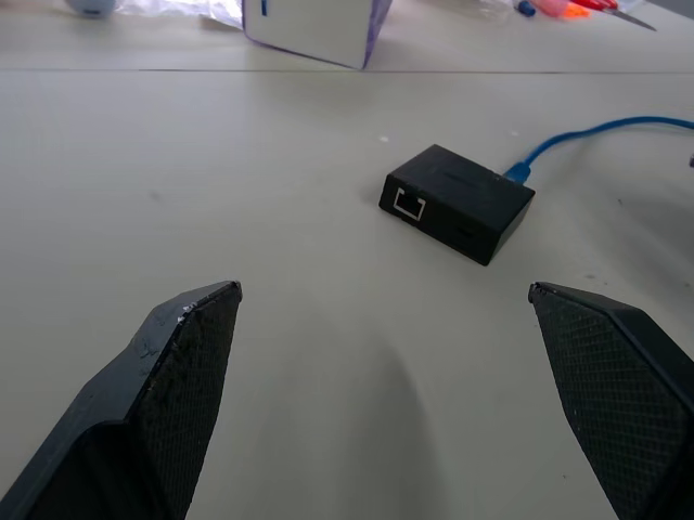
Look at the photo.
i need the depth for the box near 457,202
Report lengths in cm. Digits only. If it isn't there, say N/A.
17.4
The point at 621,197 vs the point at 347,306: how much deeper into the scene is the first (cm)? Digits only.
9.1
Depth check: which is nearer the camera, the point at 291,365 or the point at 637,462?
point at 637,462
